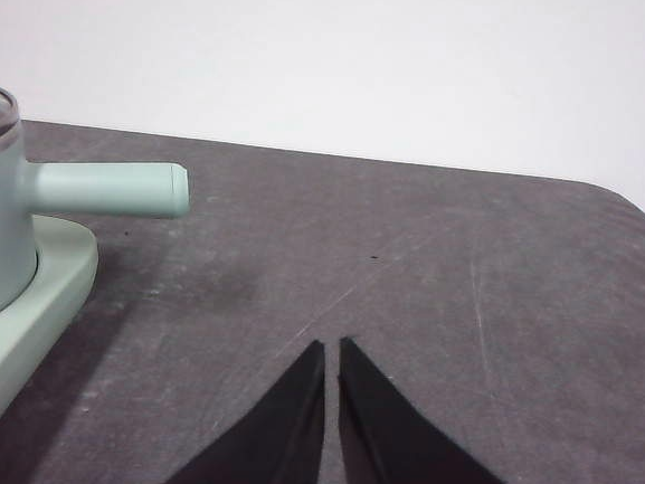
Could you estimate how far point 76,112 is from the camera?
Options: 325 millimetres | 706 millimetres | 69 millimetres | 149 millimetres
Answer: 706 millimetres
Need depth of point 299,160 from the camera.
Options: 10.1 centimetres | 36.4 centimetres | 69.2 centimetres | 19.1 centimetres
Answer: 69.2 centimetres
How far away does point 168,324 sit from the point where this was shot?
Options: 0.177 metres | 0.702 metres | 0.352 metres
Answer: 0.352 metres
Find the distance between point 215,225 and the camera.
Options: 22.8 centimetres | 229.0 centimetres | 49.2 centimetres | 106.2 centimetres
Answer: 49.2 centimetres
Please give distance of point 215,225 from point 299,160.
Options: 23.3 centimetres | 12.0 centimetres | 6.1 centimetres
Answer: 23.3 centimetres
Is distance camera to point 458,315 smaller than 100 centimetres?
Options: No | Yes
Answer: Yes
